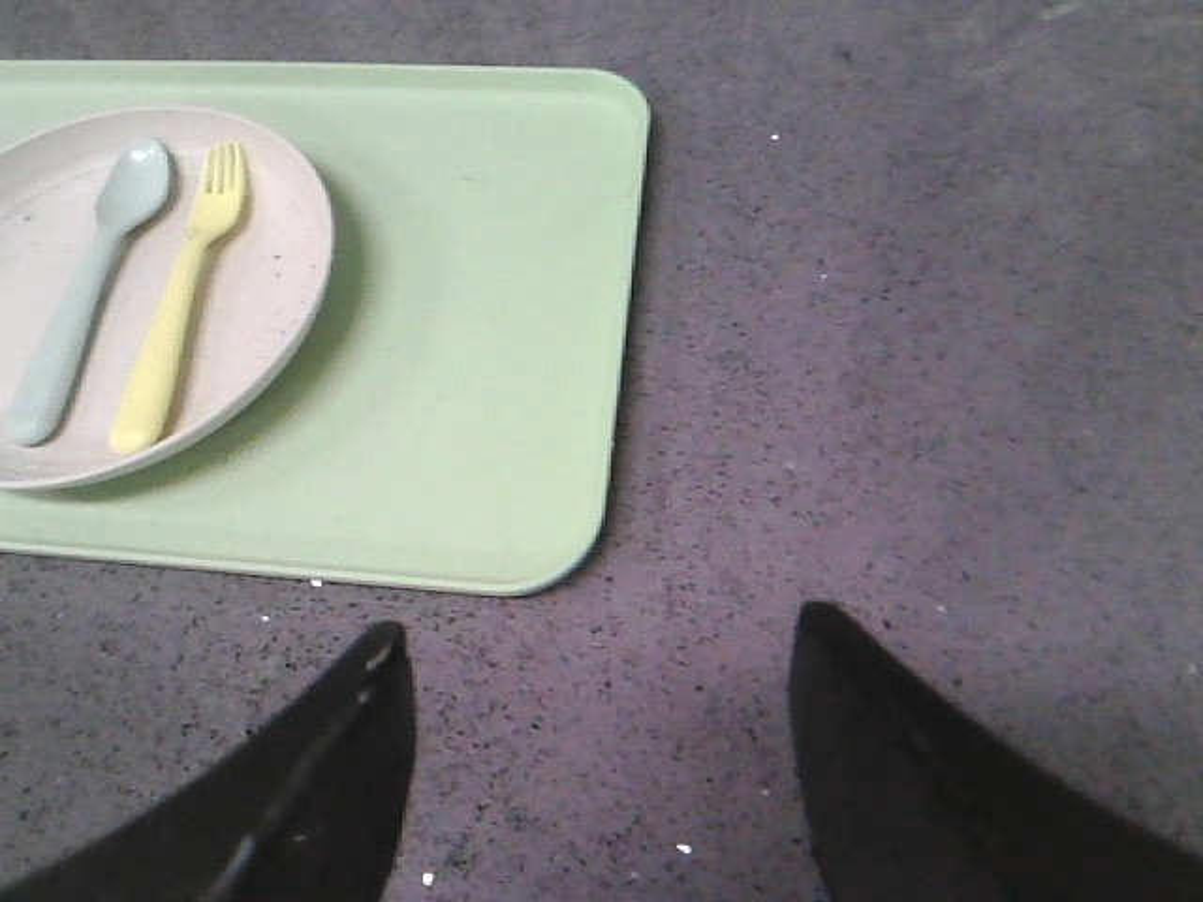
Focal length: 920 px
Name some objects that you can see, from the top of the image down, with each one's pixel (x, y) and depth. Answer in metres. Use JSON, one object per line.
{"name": "light blue spoon", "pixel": [138, 186], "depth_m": 0.425}
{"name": "green cutting board", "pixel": [444, 419], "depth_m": 0.364}
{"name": "yellow fork", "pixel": [140, 421], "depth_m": 0.359}

